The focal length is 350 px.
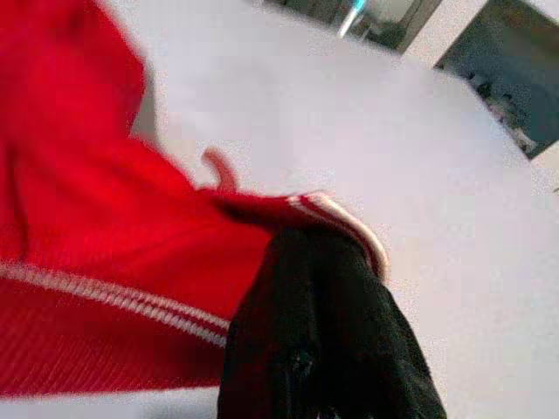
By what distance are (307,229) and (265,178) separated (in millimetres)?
128

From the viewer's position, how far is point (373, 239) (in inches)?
3.28

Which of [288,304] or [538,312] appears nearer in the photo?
[288,304]

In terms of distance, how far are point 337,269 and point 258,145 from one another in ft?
0.553

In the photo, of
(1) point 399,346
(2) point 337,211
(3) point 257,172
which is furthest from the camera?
(3) point 257,172

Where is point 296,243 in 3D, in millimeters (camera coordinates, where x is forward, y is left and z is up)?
(76, -3, -8)

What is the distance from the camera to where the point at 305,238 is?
7.9 centimetres

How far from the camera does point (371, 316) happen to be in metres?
0.060

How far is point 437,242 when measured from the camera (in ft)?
0.830

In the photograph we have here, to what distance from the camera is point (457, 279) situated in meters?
0.237

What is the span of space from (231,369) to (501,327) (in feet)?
0.760

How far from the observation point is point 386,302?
6.6 cm

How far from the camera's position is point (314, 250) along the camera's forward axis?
0.252ft

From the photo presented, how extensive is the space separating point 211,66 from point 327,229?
21.6cm

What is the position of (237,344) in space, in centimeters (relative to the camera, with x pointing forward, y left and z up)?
(6.2, 0.8, -2.5)

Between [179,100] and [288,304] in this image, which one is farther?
[179,100]

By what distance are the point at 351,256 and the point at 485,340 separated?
19.1 centimetres

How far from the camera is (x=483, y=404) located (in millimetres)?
183

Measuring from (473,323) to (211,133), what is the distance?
20.2cm

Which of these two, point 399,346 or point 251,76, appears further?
point 251,76

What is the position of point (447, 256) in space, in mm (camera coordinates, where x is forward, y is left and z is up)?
(249, -119, -36)

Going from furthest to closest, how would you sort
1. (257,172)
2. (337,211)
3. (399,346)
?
(257,172)
(337,211)
(399,346)

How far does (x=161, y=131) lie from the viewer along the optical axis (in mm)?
193
